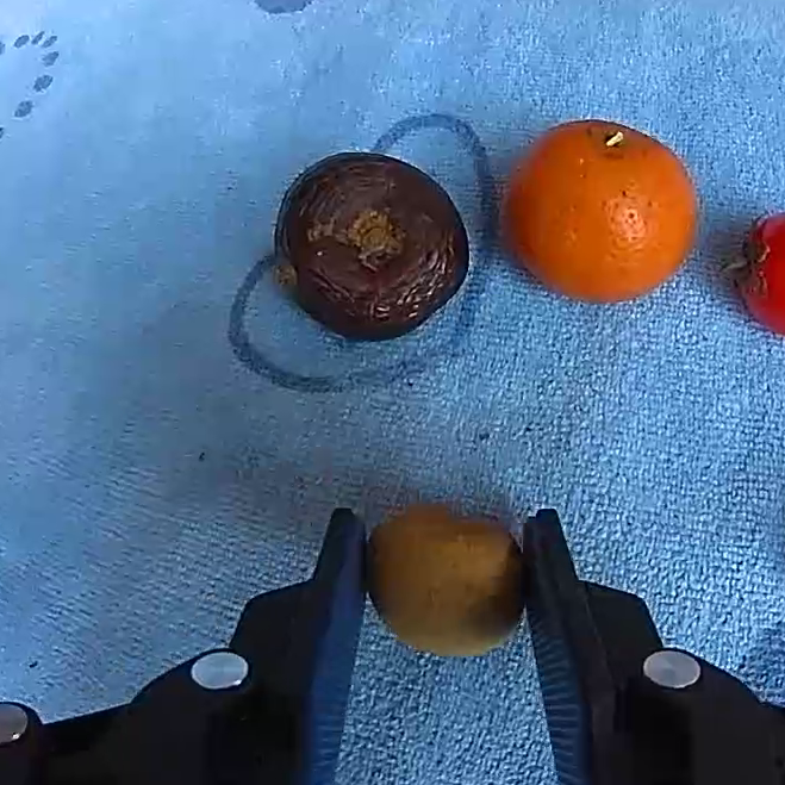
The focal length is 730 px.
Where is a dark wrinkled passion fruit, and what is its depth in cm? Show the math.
Location: (372, 245)
Edges: (299, 176), (434, 311)
Apparent span = √((434 - 299)² + (311 - 176)²) = 191 px
True span ≈ 4.1 cm
Depth = focal length × true span / apparent span = 730 × 4.1 / 191 = 15.7 cm
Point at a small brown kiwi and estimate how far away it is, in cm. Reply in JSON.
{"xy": [448, 580], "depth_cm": 11.3}
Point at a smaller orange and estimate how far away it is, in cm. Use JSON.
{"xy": [599, 211], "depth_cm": 13.4}
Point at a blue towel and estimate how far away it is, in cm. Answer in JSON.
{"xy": [88, 343], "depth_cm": 17.6}
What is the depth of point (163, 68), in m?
0.224
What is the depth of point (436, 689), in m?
0.123
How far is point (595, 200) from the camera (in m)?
0.134
